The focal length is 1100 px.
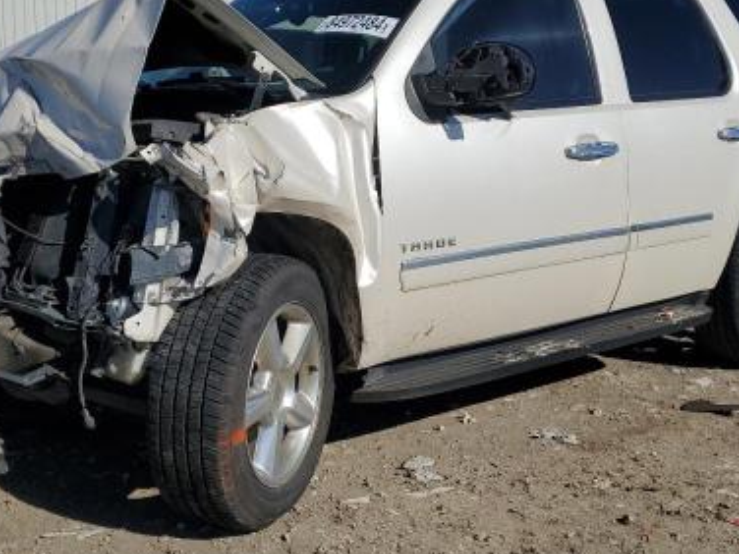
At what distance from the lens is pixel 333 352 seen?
4.09 m

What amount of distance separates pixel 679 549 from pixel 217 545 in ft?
4.93

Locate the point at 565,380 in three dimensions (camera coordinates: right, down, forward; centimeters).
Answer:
(98, 52, 557)

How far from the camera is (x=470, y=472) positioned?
4284 millimetres

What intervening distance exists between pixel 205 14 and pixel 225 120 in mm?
469

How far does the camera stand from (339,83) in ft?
13.1

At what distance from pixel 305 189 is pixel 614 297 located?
1885 mm

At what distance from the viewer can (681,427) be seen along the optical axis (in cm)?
489

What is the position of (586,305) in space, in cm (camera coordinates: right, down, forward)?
(94, 12, 478)

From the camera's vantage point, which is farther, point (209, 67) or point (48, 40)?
point (209, 67)

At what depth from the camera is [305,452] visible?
3.80 meters

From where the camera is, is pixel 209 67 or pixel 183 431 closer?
pixel 183 431

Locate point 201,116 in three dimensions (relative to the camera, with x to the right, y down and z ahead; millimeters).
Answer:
(-526, -501, 3434)

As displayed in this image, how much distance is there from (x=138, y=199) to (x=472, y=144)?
52.0 inches

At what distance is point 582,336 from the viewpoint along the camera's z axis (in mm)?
4774

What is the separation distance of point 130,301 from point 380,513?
122 cm

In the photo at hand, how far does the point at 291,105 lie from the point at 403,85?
518mm

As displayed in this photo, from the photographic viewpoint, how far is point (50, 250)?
3536 millimetres

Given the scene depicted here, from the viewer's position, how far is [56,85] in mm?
3398

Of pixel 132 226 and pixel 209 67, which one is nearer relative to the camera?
pixel 132 226

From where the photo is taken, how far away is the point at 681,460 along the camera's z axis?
447 cm
